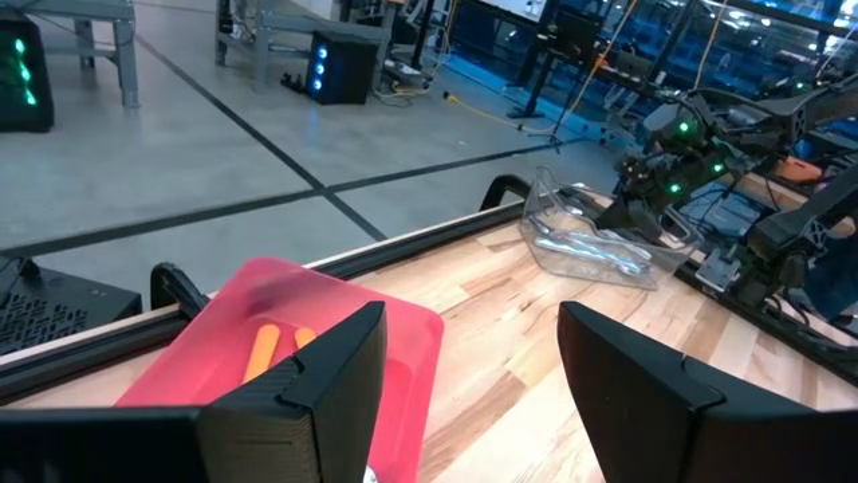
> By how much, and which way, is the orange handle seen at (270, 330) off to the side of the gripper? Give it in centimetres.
In the left-right direction, the orange handle seen at (270, 330) is displaced from the claw by 16.2 centimeters to the left.
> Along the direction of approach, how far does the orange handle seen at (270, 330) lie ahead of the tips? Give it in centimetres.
Measured along the approach axis, the fingertips are short of the orange handle seen at (270, 330) by 25.3 centimeters.
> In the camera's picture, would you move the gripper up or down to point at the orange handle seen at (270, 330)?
In image space, the end effector points at the orange handle seen at (270, 330) after moving down.
